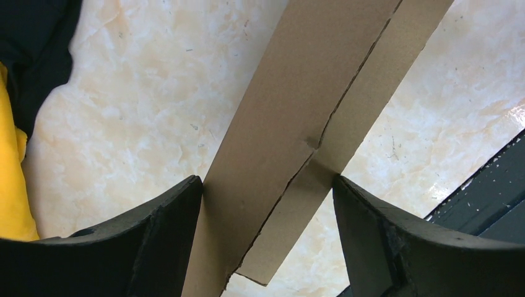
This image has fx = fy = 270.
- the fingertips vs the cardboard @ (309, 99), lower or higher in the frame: lower
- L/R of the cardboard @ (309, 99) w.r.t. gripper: right
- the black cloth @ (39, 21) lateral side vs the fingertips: left
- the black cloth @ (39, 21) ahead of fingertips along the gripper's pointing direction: 0.221m
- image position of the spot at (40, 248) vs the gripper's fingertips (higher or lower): lower
